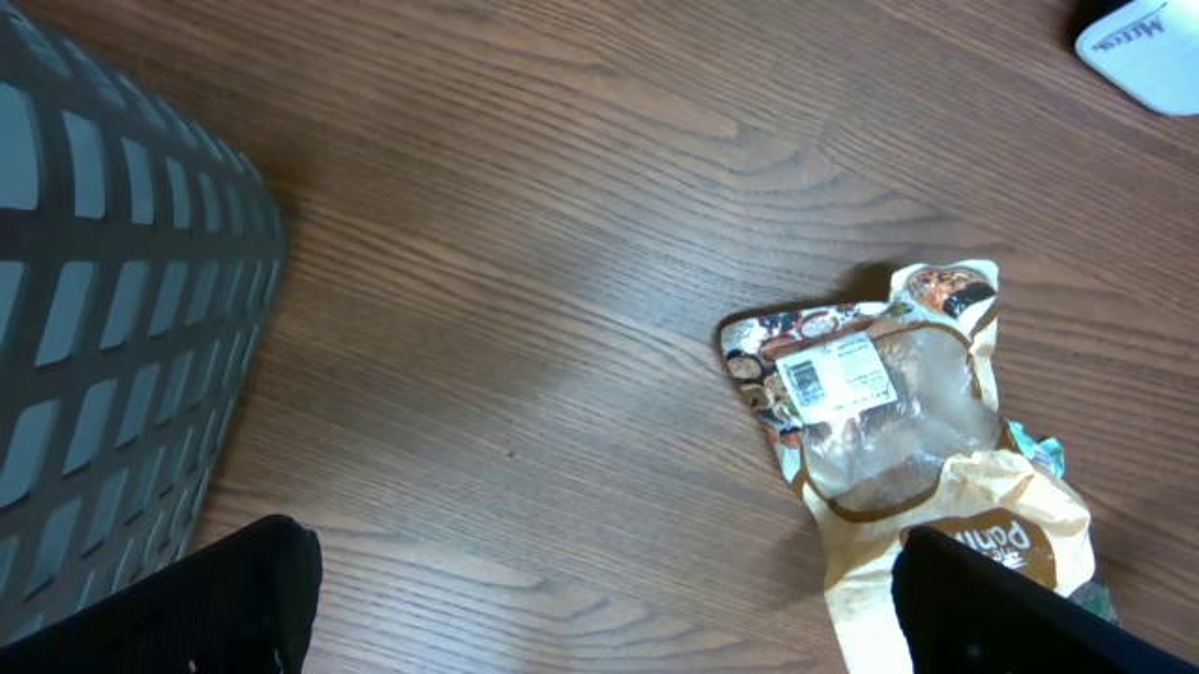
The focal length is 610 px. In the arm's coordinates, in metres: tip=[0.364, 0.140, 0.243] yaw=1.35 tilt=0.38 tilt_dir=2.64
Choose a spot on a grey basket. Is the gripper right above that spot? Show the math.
Grey basket: at (143, 246)
Where the gripper would land: (550, 355)
Offset right in the picture ~ -0.121 m
Offset up in the picture ~ 0.051 m
Picture right, in the arm's axes = (cos(yaw), sin(yaw)) = (cos(1.35), sin(1.35)) = (0.219, 0.976)
Picture up, in the arm's axes = (-sin(yaw), cos(yaw)) = (-0.976, 0.219)
Move = offset right * picture right + offset up * picture up = -0.121 * (0.219, 0.976) + 0.051 * (-0.976, 0.219) = (-0.076, -0.107) m
Goal = tip + move = (0.364, 0.140) + (-0.076, -0.107) = (0.288, 0.033) m
Distance to move = sqrt((-0.076)**2 + (-0.107)**2) = 0.131 m
Lined up (within 0.02 m)? 0.131 >= 0.02, so no
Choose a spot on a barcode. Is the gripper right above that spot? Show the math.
Barcode: at (806, 380)
Where the gripper would land: (550, 355)
Offset right in the picture ~ 0.133 m
Offset up in the picture ~ -0.008 m
Picture right, in the arm's axes = (cos(yaw), sin(yaw)) = (cos(1.35), sin(1.35)) = (0.219, 0.976)
Picture up, in the arm's axes = (-sin(yaw), cos(yaw)) = (-0.976, 0.219)
Move = offset right * picture right + offset up * picture up = 0.133 * (0.219, 0.976) + (-0.008) * (-0.976, 0.219) = (0.037, 0.128) m
Goal = tip + move = (0.364, 0.140) + (0.037, 0.128) = (0.401, 0.268) m
Distance to move = sqrt(0.037**2 + 0.128**2) = 0.133 m
Lined up (within 0.02 m)? 0.133 >= 0.02, so no
